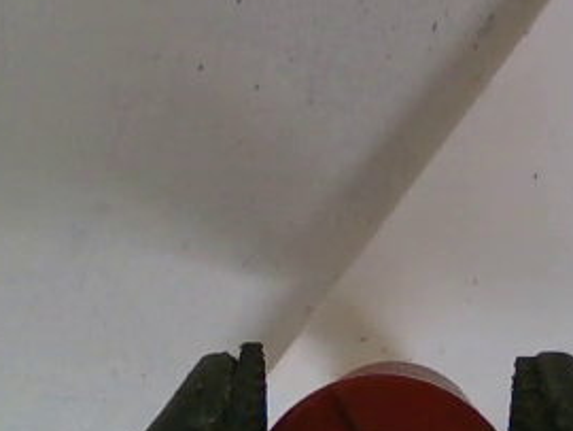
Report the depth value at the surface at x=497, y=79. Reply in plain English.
Looks like 18.0cm.
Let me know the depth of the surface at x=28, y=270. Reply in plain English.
19.4cm.
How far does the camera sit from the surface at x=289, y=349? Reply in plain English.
Roughly 18.9cm from the viewpoint.
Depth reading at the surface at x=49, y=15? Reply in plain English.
19.3cm.
